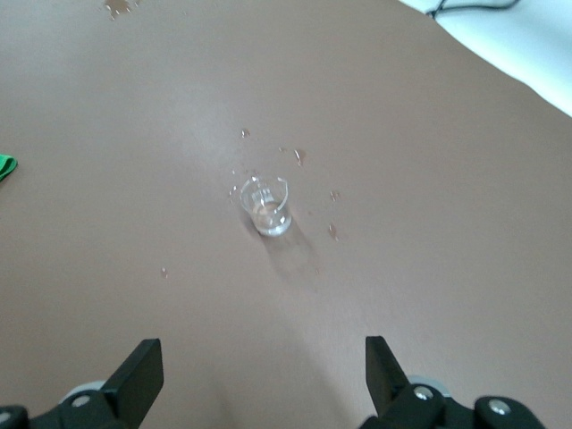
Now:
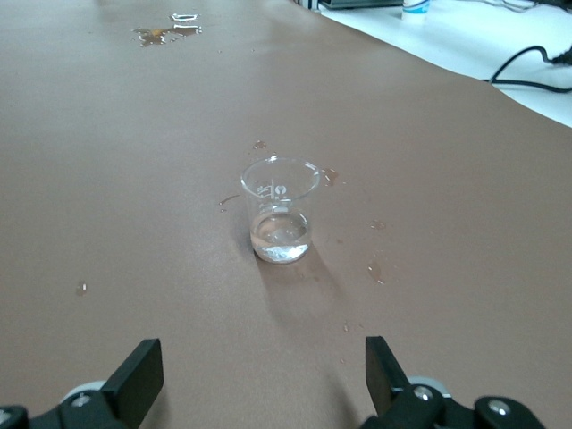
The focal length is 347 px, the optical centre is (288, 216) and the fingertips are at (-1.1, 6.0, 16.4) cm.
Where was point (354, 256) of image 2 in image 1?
[320, 223]
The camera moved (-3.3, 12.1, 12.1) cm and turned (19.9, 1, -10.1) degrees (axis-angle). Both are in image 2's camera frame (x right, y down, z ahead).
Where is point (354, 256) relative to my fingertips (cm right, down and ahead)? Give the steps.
In image 1: (320, 223)
Lens distortion: small
Without the rotation = (320, 223) rotated by (-19.9, -1, 10.1) degrees = (303, 354)
Parallax in y = 354 - 256 = 98 px
Pixels from centre = 354 - 216 = 138 px
Depth = (focal length * move down - pixels from centre * move ahead) / parallax = (347 * 12.1 - 138 * 12.1) / 98 = (4198.7 - 1669.8) / 98 = 2528.9 / 98 = 25.8 cm
Right of the camera = (x - centre x) * depth / focal length = (354 - 288) * 25.8 / 347 = 4.9 cm
Down from the camera = (y - centre y) * depth / focal length = (256 - 216) * 25.8 / 347 = 3.0 cm
From the fingertips = (right, down, depth) - fingertips = (4.9, 3.0, 25.8) - (-1.1, 6.0, 16.4) = (6.0, -3.0, 9.4) cm
Is that point where the fingertips would close? no
